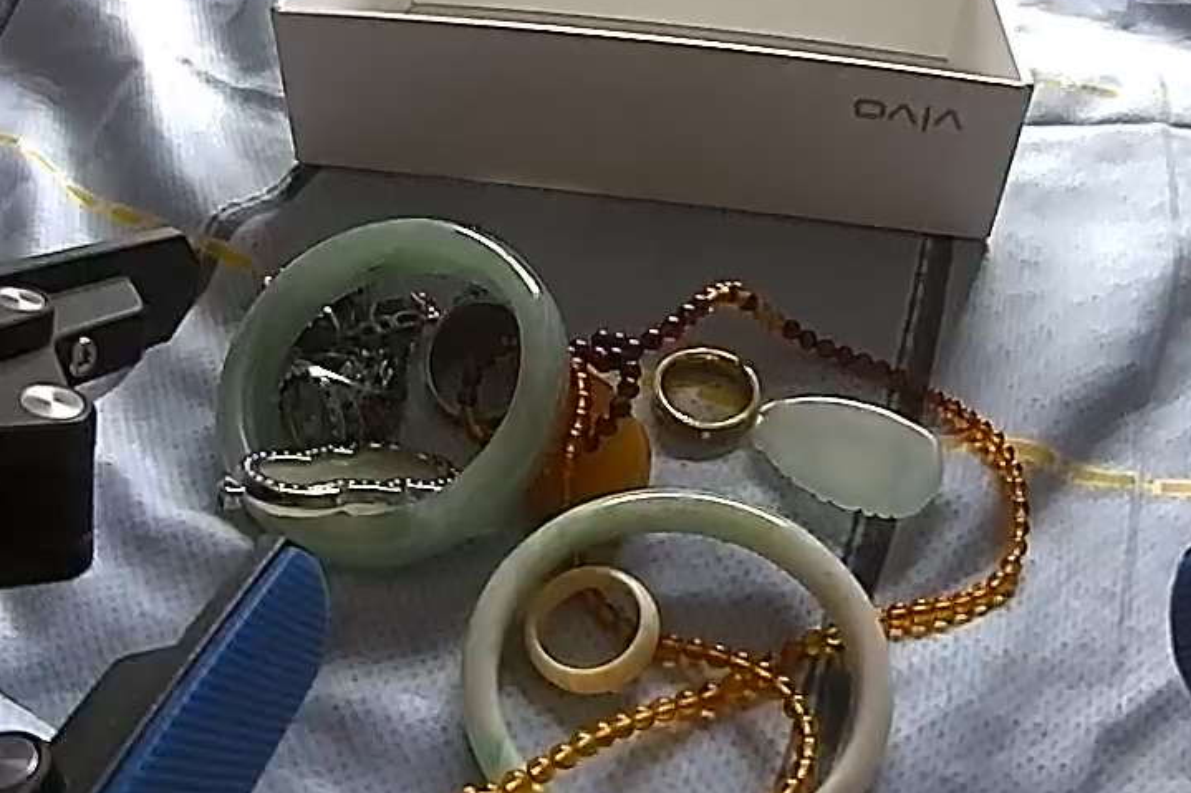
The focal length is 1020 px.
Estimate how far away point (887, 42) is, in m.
0.322
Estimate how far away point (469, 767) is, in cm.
14.1
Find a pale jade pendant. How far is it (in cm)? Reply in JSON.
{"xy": [858, 452], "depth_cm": 19.7}
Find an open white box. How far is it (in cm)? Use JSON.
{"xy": [648, 133], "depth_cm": 24.2}
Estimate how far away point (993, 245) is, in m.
0.256
